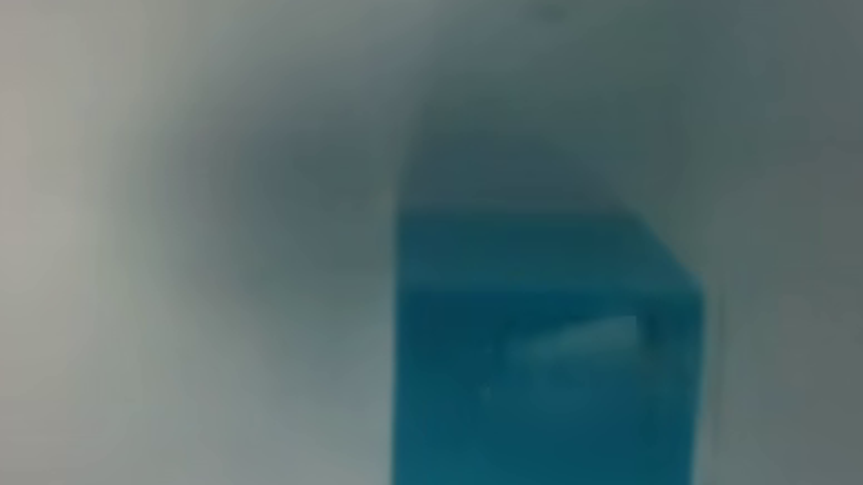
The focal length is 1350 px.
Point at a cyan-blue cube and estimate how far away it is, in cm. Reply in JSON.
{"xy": [546, 325], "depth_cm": 17.2}
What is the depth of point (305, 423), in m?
0.21
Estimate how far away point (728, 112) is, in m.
0.21
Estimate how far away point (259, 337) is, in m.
0.21
